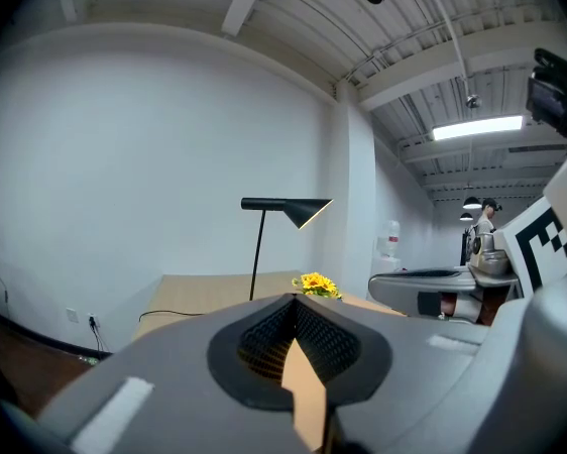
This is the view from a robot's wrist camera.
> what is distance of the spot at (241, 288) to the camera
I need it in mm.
~796 millimeters
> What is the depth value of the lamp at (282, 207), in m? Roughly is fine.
~0.49 meters
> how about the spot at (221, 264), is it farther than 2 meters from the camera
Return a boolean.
false
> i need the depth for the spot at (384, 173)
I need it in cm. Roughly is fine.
~213 centimeters
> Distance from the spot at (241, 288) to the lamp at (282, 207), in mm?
~554 millimeters
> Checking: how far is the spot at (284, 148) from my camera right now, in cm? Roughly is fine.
~114 centimeters
